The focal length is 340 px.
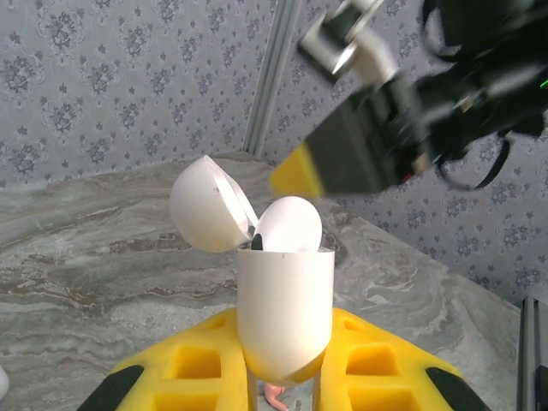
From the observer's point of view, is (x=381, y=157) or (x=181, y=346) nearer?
(x=181, y=346)

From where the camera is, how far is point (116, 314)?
1.197 feet

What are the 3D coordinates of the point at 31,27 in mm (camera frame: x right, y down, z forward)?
(-338, -249, 467)

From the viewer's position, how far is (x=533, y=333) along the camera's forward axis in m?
0.547

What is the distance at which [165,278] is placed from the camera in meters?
0.430

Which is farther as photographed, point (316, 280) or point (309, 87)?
point (309, 87)

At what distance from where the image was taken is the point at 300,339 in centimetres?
6.5

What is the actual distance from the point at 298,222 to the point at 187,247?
0.446 meters

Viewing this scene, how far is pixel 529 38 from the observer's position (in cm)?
20.0

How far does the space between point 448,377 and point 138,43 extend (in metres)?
0.667

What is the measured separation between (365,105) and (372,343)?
0.527 feet

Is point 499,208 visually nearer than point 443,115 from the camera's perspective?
No

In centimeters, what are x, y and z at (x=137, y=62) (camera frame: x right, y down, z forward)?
(-24.2, -25.7, 59.8)

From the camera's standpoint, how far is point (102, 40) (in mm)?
539

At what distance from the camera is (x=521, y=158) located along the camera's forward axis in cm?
62.0

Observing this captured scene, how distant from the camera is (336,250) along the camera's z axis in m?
0.604

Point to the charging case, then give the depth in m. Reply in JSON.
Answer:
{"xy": [284, 300], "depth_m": 0.065}

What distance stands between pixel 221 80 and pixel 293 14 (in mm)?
216
